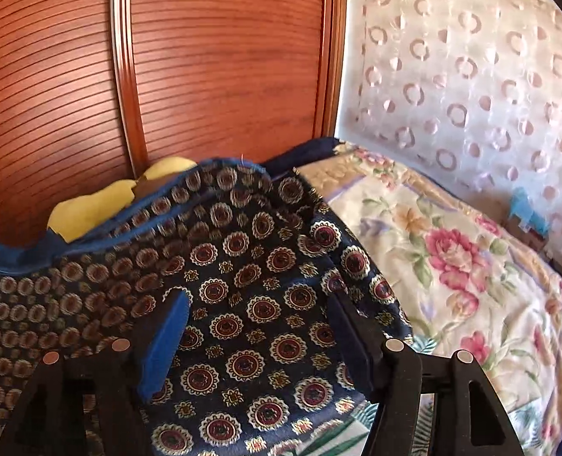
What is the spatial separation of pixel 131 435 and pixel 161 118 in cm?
51.1

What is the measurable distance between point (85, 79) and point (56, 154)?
13.3 cm

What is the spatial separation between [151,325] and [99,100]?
42.9 cm

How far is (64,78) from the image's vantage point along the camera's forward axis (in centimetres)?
25.3

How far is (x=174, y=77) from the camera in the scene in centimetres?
40.8

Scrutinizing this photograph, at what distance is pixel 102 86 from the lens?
0.31 meters

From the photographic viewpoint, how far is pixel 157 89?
0.40 m

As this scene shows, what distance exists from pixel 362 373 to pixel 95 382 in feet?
0.25

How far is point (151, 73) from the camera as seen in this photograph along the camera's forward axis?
1.217 ft

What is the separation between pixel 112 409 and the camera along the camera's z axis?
0.04 meters

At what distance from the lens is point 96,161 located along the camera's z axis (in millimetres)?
368

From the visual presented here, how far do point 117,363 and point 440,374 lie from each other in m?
0.10

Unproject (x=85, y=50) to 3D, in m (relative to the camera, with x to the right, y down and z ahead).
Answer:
(-0.296, -0.284, 0.255)

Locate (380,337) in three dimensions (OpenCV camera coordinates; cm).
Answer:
(3.4, 3.6, 7.9)

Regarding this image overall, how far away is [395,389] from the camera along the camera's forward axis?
5.4 cm

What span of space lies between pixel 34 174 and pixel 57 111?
0.11 meters

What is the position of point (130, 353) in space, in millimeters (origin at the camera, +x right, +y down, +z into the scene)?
(-43, 37, 62)

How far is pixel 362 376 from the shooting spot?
2.73 inches
